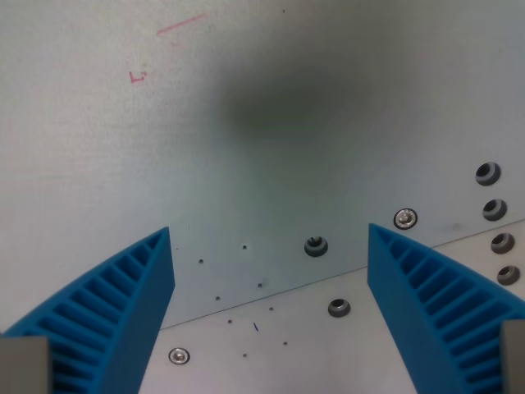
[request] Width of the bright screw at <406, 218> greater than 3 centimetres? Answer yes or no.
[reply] No.
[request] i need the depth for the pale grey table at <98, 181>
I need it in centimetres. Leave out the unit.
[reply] 34.9
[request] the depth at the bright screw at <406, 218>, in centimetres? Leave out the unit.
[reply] 36.0
